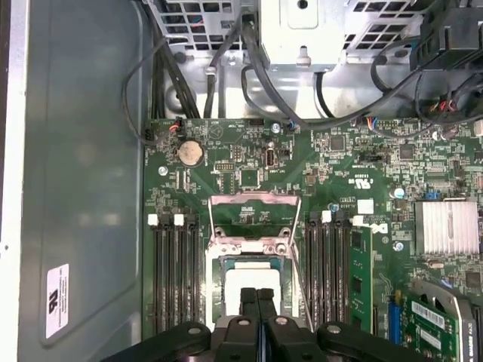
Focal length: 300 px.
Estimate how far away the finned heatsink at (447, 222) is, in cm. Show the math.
Real size ≈ 4.1 cm
Opposite edges: (447, 201), (447, 253)
Apparent size = 253 - 201 = 52 px
Distance from the camera = focal length · real size / apparent size = 300 · 4.1 / 52 = 23.7 cm
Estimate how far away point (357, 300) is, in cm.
22.6
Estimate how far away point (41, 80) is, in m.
0.120
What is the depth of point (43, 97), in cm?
12.1
